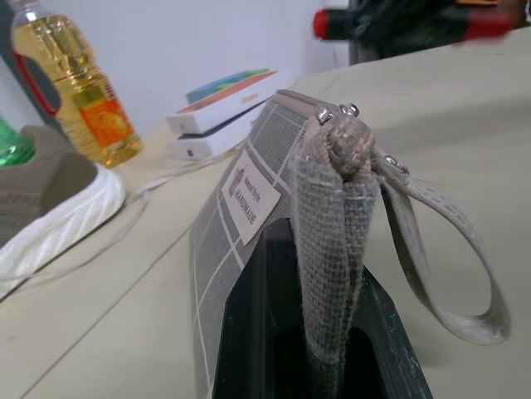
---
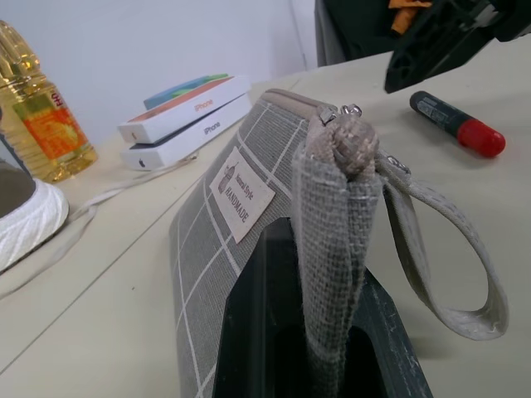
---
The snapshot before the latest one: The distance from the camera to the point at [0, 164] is 27.7 centimetres.
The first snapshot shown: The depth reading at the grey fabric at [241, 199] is 15.0 centimetres.
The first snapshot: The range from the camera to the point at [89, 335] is 19.8 centimetres.
